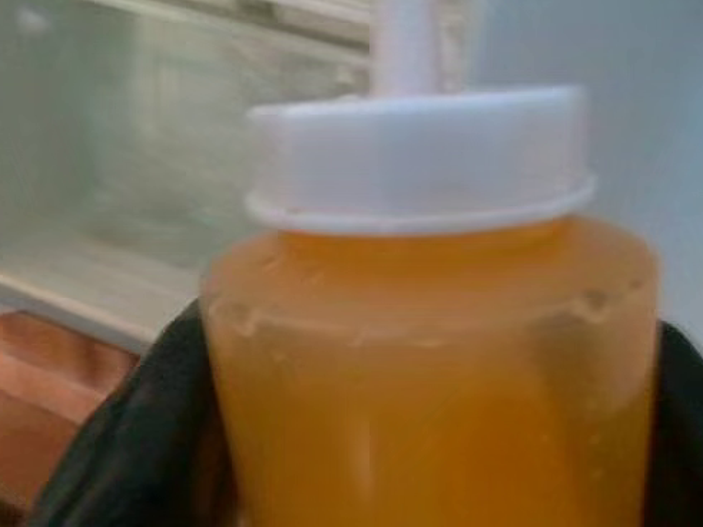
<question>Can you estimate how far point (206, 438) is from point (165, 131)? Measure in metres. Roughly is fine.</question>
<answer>0.43m</answer>
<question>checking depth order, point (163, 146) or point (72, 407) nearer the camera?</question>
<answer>point (163, 146)</answer>
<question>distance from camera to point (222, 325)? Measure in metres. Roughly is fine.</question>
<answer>0.06m</answer>
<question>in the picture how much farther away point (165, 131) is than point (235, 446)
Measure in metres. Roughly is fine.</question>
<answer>0.39m</answer>
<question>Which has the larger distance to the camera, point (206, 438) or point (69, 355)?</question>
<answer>point (69, 355)</answer>
